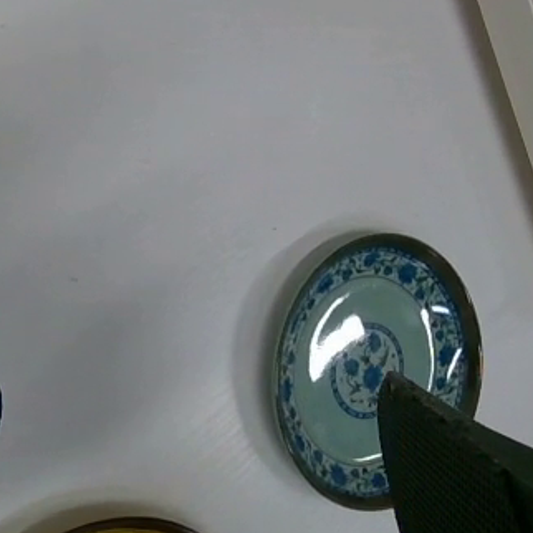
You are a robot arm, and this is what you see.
Q: Where does the blue-grey plate @ (368, 361) sit, left or right, with respect to the gripper? Tell me briefly.
A: My answer: right.
Q: Distance from the jaw tips to the blue-grey plate @ (368, 361) along the approach axis? Tell me briefly.
A: It's 12.7 centimetres.
